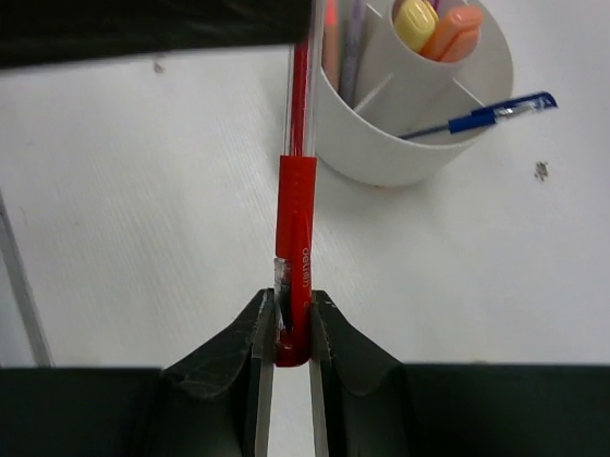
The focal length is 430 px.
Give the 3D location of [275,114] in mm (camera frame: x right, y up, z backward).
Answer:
(-25, 95, -361)

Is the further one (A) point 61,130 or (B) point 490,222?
(B) point 490,222

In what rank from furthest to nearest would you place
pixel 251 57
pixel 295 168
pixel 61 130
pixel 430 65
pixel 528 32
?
pixel 528 32 → pixel 251 57 → pixel 61 130 → pixel 430 65 → pixel 295 168

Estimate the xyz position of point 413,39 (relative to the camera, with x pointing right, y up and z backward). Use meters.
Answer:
(0.063, 0.109, -0.252)

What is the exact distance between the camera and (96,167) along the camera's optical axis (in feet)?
1.035

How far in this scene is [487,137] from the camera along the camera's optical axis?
0.405m

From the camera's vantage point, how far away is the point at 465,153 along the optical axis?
1.295 feet

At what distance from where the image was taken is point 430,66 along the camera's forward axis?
0.864 ft

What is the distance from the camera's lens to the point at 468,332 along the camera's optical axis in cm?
34.6

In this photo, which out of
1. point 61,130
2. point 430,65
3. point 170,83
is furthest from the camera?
point 170,83

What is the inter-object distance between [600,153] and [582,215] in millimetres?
76

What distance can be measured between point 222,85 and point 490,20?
211 millimetres

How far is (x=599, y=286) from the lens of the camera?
15.23 inches

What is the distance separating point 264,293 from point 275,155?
22.9cm

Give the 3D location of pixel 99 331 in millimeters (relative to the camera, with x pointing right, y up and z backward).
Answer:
(-140, -70, -285)

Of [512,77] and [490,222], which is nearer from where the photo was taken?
[512,77]

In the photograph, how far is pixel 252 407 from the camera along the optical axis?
0.072 meters

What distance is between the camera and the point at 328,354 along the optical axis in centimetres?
8.7

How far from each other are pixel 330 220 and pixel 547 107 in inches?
6.52

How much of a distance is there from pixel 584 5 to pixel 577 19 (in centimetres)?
2.3

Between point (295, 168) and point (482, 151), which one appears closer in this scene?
point (295, 168)

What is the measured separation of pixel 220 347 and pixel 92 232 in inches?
9.93

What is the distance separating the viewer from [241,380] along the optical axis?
7.0 cm
